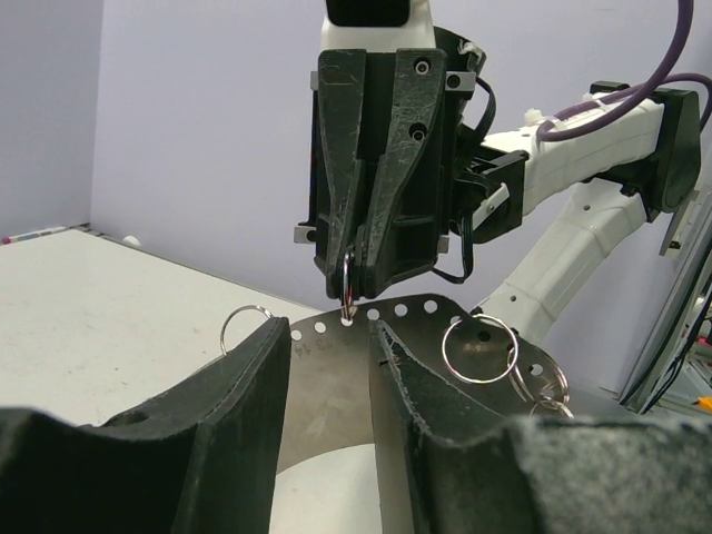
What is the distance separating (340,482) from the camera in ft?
1.472

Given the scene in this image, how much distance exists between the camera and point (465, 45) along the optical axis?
0.962 ft

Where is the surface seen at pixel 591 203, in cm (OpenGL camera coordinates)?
(22.7, 6.2, -46.9)

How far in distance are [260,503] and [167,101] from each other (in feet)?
2.881

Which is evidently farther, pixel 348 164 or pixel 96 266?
pixel 96 266

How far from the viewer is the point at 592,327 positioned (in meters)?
0.763

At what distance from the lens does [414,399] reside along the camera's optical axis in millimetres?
83

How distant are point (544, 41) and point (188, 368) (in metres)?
0.656

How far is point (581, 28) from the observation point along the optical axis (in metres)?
0.678

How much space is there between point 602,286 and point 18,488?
2.682ft

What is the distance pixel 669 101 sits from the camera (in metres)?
0.420

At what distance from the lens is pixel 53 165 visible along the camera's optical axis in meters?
0.832

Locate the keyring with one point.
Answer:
(347,292)

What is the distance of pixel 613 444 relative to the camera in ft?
0.106

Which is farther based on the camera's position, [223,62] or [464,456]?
[223,62]

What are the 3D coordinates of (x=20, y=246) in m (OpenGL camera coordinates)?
(-0.537, 0.033, -0.750)

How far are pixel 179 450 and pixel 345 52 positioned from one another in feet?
0.668

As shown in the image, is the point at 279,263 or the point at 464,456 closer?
the point at 464,456
